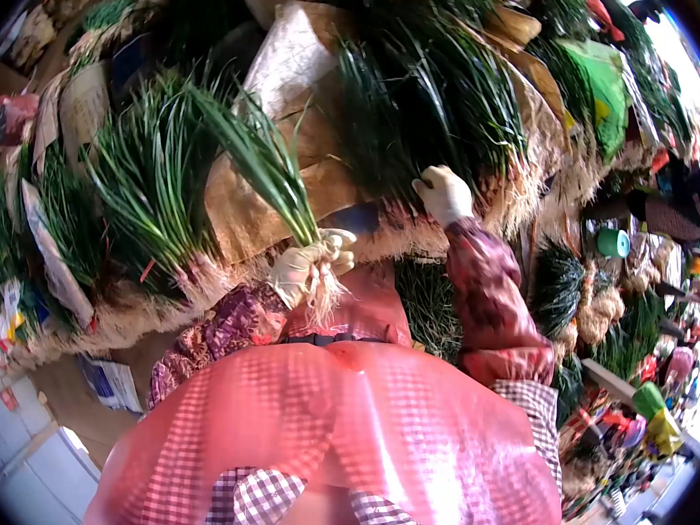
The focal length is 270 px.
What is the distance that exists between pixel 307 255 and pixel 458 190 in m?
0.256

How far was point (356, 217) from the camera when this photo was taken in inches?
21.79

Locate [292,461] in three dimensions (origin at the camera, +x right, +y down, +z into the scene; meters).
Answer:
(-0.036, 0.129, 0.135)

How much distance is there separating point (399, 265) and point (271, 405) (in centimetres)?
98.1

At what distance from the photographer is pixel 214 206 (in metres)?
0.458

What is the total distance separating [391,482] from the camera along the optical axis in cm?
13.1

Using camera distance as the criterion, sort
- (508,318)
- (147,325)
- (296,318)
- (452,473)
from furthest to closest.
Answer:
1. (147,325)
2. (296,318)
3. (508,318)
4. (452,473)

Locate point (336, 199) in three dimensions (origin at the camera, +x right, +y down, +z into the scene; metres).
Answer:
(-0.026, -0.118, 0.497)

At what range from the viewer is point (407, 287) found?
3.772 feet

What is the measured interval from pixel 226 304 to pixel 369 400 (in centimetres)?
24.6

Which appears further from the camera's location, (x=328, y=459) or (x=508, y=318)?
(x=508, y=318)

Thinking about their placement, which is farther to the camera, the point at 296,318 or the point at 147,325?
the point at 147,325

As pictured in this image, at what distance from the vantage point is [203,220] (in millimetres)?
453

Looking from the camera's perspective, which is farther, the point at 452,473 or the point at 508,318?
the point at 508,318

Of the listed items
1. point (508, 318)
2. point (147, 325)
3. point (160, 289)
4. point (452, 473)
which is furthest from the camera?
point (147, 325)

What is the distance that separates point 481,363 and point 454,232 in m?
0.195

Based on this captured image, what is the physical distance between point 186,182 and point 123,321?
0.608 metres

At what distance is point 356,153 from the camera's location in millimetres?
504

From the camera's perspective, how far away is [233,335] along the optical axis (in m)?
0.319

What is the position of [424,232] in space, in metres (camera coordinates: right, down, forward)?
(0.154, -0.062, 0.535)

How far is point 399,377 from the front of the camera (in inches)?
8.85

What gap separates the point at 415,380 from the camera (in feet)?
0.738

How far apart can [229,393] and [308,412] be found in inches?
3.07
